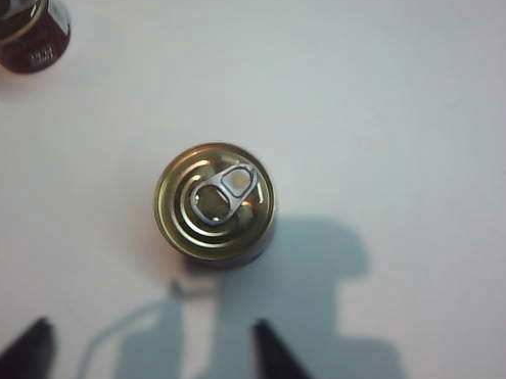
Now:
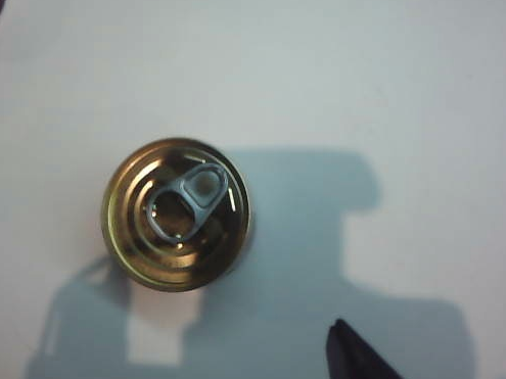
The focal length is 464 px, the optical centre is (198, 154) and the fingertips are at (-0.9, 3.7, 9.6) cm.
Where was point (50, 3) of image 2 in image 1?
[108, 43]
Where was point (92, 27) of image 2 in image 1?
[142, 62]
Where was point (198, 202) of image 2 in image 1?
[233, 193]
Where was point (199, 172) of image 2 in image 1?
[234, 170]
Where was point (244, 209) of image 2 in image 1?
[270, 199]
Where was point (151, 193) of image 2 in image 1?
[195, 185]
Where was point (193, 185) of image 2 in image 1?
[228, 180]
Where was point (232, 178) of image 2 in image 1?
[260, 175]
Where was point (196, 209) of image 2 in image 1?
[231, 199]
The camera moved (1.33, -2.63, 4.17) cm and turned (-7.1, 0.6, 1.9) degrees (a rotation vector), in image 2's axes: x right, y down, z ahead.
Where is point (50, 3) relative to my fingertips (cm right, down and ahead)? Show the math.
Same point in image 1: (108, 43)
Lens distortion: small
Without the rotation = (108, 43) rotated by (7.1, -0.6, -1.9) degrees = (95, -17)
Shift in x = 95 − 50 = 45 px
Pixels from centre = 95 − 198 = -103 px
Depth = (focal length × move right − pixels from centre × move ahead) / shift = (464 × 1.33 − (-103) × 4.17) / 45 = (617.12 − (-429.51)) / 45 = 1046.63 / 45 = 23.3 cm
Right of the camera = (x − centre x) × depth / focal length = (50 − 198) × 23.3 / 464 = -7.4 cm
Down from the camera = (y − centre y) × depth / focal length = (3 − 154) × 23.3 / 464 = -7.6 cm
From the fingertips = (right, down, depth) − fingertips = (-7.4, -7.6, 23.3) − (-0.9, 3.7, 9.6) = (-6.5, -11.3, 13.7) cm
Between the fingers? no
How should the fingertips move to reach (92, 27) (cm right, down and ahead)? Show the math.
Same point in image 1: (142, 62)
Lens distortion: small
Without the rotation = (142, 62) rotated by (7.1, -0.6, -1.9) degrees = (131, 2)
Shift in x = 131 − 92 = 39 px
Pixels from centre = 131 − 198 = -67 px
Depth = (focal length × move right − pixels from centre × move ahead) / shift = (464 × 1.33 − (-67) × 4.17) / 39 = (617.12 − (-279.39)) / 39 = 896.51 / 39 = 23.0 cm
Right of the camera = (x − centre x) × depth / focal length = (92 − 198) × 23.0 / 464 = -5.3 cm
Down from the camera = (y − centre y) × depth / focal length = (27 − 154) × 23.0 / 464 = -6.3 cm
From the fingertips = (right, down, depth) − fingertips = (-5.3, -6.3, 23.0) − (-0.9, 3.7, 9.6) = (-4.4, -10.0, 13.4) cm
Between the fingers? no
